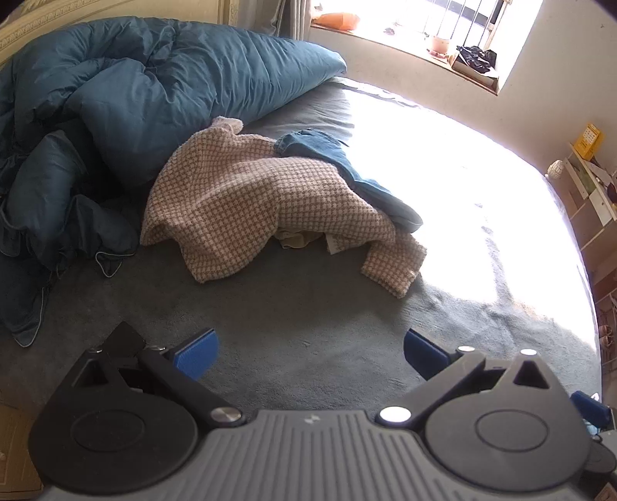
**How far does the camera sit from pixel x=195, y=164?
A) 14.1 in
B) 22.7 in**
A)

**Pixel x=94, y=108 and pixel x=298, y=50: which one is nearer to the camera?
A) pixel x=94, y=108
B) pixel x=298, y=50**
A)

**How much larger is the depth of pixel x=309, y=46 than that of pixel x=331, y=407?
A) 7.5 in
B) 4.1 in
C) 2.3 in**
A)

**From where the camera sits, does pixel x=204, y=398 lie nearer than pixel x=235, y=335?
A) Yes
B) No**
A)

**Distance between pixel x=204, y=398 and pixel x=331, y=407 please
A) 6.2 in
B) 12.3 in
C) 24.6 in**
B)

